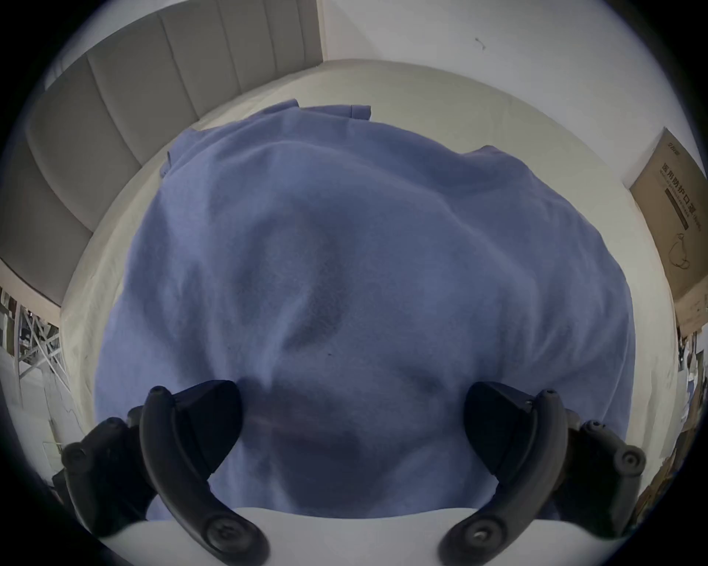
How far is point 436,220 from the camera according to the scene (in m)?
0.09

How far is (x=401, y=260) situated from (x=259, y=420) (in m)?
0.10

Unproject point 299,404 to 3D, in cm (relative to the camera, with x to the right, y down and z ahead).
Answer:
(-2.2, 5.0, 7.5)

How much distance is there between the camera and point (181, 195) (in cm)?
9.6

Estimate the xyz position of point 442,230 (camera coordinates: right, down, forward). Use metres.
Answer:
(0.040, -0.025, 0.089)

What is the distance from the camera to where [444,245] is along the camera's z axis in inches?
3.48

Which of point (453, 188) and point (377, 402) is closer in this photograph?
point (377, 402)

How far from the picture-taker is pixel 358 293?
8.6 cm

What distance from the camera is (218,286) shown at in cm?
8.5

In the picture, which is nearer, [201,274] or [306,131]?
[201,274]

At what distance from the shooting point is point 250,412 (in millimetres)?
75

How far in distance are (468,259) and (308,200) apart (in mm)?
78

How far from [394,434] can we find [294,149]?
14.6 centimetres

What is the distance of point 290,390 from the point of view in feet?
0.25

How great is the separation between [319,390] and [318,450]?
0.095 feet

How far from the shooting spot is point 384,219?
91 millimetres

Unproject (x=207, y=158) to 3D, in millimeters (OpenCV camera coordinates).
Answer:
(-93, -80, 96)

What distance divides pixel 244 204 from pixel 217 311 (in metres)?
0.05

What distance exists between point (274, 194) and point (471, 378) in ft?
0.41

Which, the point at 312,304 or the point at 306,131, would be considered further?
the point at 306,131

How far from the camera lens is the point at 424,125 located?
0.16 meters
